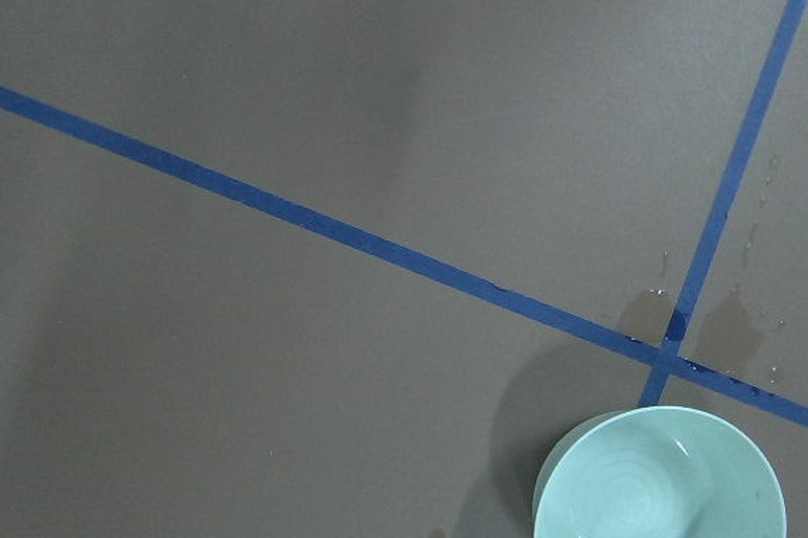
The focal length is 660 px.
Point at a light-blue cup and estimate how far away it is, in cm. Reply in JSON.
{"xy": [661, 511], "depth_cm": 33.9}
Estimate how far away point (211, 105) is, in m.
0.33
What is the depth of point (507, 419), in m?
0.34
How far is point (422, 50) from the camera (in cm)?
33.0
